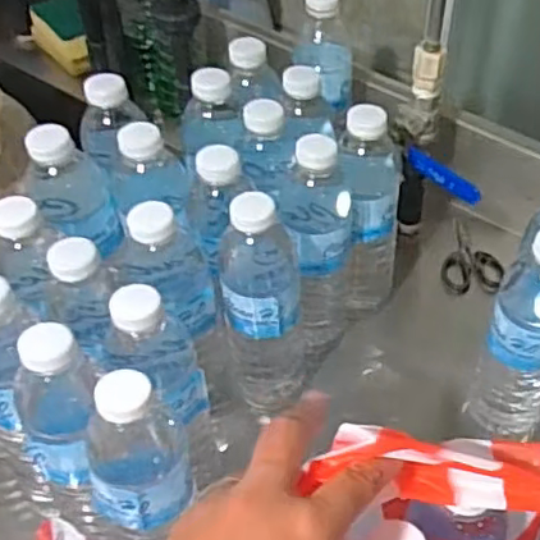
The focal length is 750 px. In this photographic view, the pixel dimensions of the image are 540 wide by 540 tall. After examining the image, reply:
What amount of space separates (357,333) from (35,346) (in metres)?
0.35

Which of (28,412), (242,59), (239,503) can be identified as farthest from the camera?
(242,59)

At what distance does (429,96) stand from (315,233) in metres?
0.19

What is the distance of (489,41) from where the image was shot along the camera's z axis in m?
0.82

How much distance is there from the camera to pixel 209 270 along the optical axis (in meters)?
0.58

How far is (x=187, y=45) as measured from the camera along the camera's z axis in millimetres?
871

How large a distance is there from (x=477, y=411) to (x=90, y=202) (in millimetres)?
367

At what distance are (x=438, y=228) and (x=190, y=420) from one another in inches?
15.85

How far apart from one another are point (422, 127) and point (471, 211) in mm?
149

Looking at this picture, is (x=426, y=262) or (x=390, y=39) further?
(x=390, y=39)

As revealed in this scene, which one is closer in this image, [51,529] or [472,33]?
[51,529]

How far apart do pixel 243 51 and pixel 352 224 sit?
17.8cm

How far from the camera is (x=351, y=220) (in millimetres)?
629

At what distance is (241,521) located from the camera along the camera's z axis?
26.7 cm

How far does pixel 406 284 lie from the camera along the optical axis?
81.0cm

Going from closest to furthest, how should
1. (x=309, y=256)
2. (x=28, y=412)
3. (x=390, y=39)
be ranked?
(x=28, y=412) < (x=309, y=256) < (x=390, y=39)

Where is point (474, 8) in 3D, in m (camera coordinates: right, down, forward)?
(0.216, -0.274, 0.812)

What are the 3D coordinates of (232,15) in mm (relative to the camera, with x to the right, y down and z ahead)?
(-41, -299, 957)

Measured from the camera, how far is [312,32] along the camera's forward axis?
0.76 m

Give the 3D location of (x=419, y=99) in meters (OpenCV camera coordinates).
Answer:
(0.136, -0.154, 0.696)

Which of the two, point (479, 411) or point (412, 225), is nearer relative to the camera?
point (479, 411)

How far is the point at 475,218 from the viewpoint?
812 mm

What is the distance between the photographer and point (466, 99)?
862 millimetres
